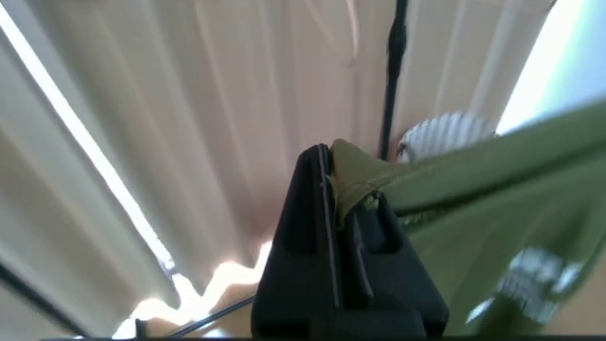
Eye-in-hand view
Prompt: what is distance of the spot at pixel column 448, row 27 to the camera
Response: 91.8 centimeters.

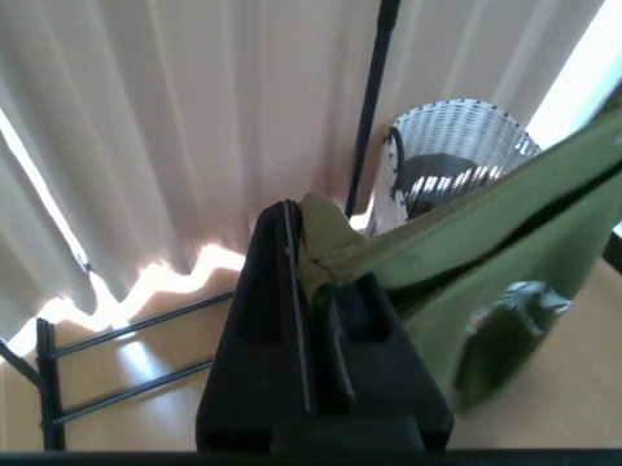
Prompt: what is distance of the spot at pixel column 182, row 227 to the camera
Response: 102.2 centimeters.

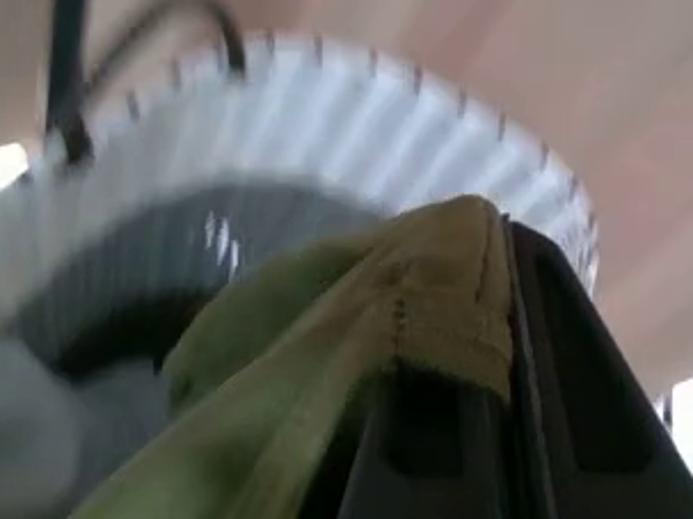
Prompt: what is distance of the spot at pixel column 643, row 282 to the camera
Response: 84.2 centimeters.

